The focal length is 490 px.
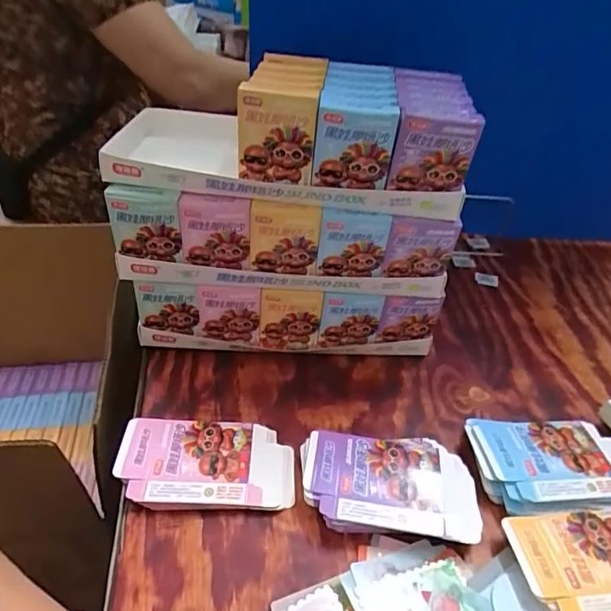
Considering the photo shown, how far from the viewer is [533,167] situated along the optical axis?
0.704 metres

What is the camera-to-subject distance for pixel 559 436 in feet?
1.587

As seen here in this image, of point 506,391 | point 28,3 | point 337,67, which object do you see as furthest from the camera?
point 28,3

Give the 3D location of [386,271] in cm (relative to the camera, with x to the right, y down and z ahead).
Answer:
(8.2, -3.5, 49.7)

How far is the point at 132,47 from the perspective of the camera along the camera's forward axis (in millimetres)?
740

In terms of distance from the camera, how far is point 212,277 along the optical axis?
1.642ft

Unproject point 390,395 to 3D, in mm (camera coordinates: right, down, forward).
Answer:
(93, 98, 540)

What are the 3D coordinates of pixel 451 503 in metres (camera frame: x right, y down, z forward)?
(0.124, 0.169, 0.419)

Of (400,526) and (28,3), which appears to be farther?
(28,3)

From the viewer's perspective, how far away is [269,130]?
421mm

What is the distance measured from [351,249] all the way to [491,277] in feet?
1.074

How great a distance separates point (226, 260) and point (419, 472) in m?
0.269

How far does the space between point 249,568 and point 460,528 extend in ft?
0.576

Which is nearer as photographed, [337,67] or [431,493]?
[431,493]

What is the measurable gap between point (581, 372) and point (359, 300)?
297 mm

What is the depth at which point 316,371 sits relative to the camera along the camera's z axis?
1.870 ft

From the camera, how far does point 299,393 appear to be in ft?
1.820

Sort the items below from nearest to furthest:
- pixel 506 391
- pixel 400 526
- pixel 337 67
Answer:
pixel 400 526, pixel 337 67, pixel 506 391

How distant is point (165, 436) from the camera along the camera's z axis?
0.469 m

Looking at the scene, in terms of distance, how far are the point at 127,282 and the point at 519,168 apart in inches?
21.78

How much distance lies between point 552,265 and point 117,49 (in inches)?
29.45

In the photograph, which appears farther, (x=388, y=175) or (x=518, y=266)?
(x=518, y=266)

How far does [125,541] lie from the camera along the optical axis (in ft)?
1.339
